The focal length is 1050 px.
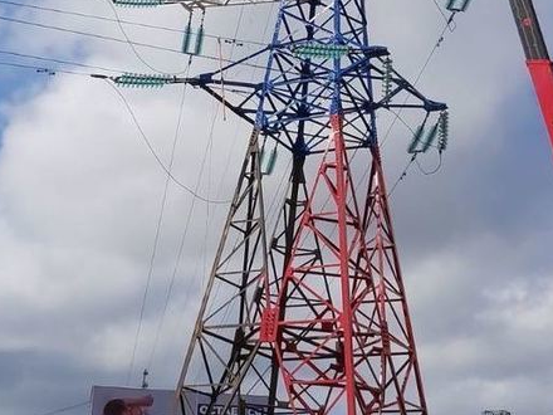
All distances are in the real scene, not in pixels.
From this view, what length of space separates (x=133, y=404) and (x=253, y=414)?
1463cm

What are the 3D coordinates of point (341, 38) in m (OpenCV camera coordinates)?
(1.54, -4.01, 24.66)

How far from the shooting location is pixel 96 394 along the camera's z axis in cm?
4684

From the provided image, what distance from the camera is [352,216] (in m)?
23.1

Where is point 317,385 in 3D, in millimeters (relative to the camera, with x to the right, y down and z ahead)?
(871, 3736, 22223)

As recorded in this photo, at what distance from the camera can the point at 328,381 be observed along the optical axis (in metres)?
22.1

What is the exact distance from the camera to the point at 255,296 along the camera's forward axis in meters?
24.7

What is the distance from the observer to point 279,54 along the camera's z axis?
82.8 ft

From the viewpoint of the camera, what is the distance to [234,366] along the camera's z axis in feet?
81.1

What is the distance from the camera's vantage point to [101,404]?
47065mm

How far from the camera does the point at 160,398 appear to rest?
47.9 m

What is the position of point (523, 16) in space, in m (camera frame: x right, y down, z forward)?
(4.48, -3.46, 18.78)

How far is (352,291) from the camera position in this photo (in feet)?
73.4
